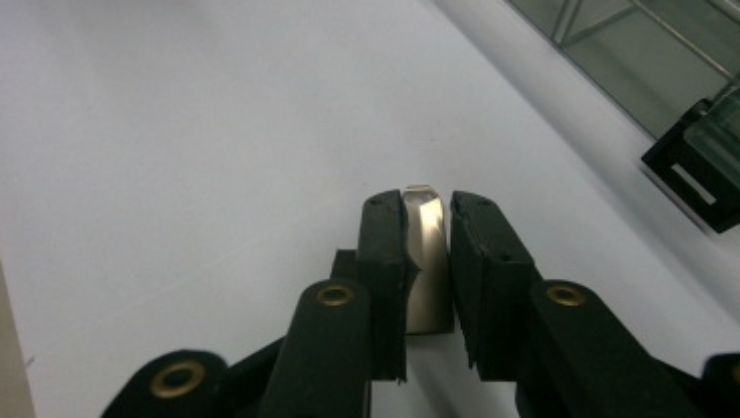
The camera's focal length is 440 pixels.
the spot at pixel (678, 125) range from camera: 10.0 cm.
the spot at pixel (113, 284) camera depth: 11.7 cm.
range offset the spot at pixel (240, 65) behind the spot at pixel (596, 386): 9.6 cm.
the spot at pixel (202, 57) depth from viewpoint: 14.7 cm.
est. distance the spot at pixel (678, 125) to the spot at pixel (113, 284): 14.7 cm.
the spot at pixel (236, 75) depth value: 14.2 cm.
